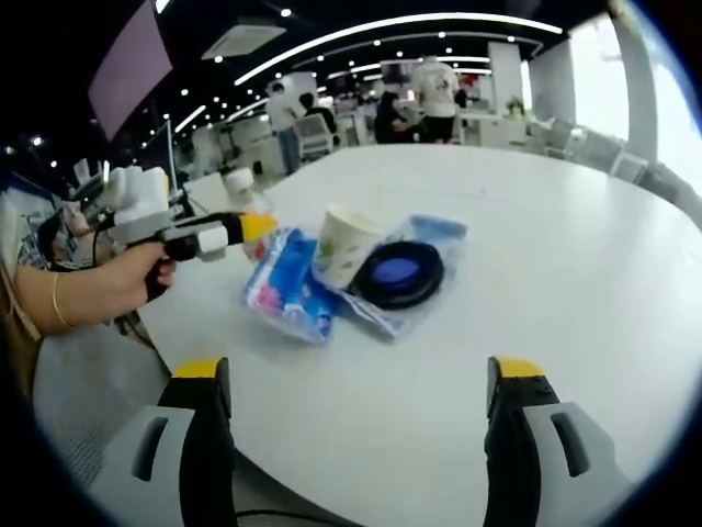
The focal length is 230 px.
The bottle near (x=241, y=184) is at a depth of 0.242 meters.
As the crow flies, the bottle near (x=241, y=184) to the spot at (x=279, y=130) is 3.615 meters.
Of the two, the dark blue round dish near (x=400, y=273) and the cup near (x=346, y=246), the farther is the dark blue round dish.
